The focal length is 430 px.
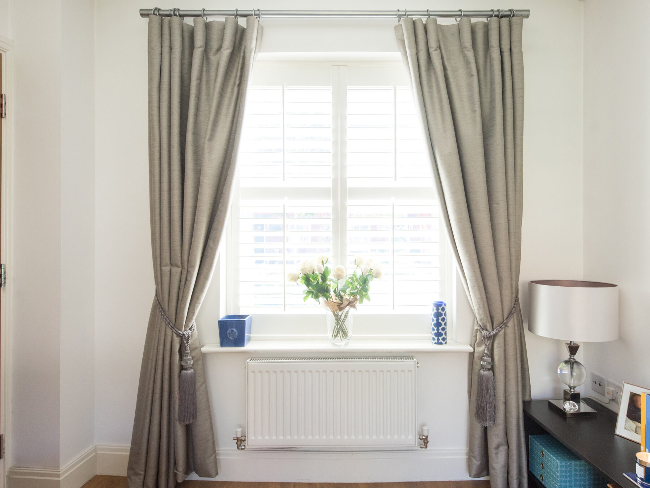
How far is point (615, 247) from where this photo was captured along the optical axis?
6.53ft

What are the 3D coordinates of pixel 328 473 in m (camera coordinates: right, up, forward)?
(0.03, -1.20, 2.35)

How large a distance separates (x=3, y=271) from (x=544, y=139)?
2.85 meters

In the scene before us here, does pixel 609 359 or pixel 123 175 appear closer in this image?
pixel 609 359

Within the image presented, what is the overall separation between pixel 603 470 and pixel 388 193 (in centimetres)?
157

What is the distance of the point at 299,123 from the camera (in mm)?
2437

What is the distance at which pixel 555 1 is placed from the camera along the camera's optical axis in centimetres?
219

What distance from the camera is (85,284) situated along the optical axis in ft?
7.96

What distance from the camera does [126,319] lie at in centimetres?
248

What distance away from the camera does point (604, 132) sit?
2.04 m

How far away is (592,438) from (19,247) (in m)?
2.81

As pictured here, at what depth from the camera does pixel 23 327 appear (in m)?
2.30

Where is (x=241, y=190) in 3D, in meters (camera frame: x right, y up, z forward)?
(-0.47, 0.31, 2.50)

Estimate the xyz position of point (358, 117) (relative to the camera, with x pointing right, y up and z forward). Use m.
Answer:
(0.20, 0.73, 2.41)

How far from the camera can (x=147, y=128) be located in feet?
7.97

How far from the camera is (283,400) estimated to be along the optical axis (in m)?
2.29

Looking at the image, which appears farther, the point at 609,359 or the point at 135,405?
the point at 135,405

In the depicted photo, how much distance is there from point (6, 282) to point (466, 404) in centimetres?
242

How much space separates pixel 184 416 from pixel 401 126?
1.89 meters

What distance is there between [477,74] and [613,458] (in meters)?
1.81
